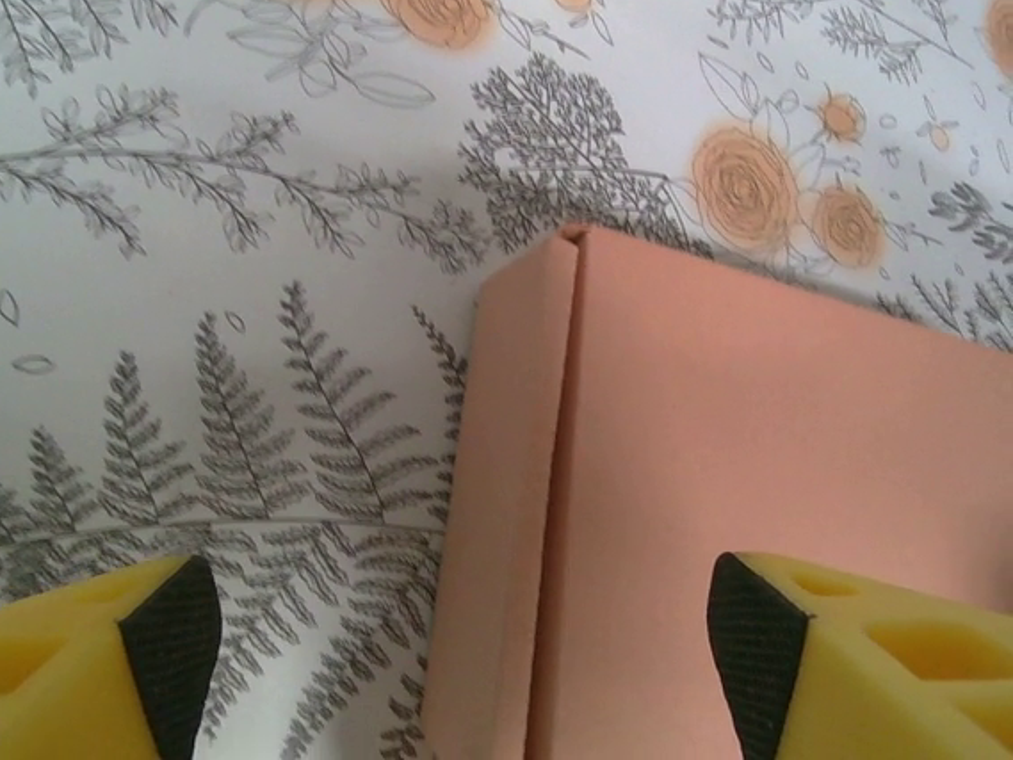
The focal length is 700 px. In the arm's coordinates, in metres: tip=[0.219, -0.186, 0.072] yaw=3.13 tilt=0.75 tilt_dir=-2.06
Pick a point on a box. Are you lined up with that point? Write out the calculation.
Box: at (675, 412)
Going straight down, the gripper lands at: (350, 545)
Error right in the picture ~ 0.050 m
Error up in the picture ~ 0.026 m
Picture right, in the arm's axes = (cos(yaw), sin(yaw)) = (cos(3.13), sin(3.13)) = (-1.000, 0.012)
Picture up, in the arm's axes = (-sin(yaw), cos(yaw)) = (-0.012, -1.000)
Move = error right * picture right + error up * picture up = 0.050 * (-1.000, 0.012) + 0.026 * (-0.012, -1.000) = (-0.050, -0.025) m
Target = tip + move = (0.219, -0.186) + (-0.050, -0.025) = (0.169, -0.211) m
Length of the move = sqrt((-0.050)**2 + (-0.025)**2) = 0.056 m
Lined up (within 0.02 m)? 0.056 >= 0.02, so no
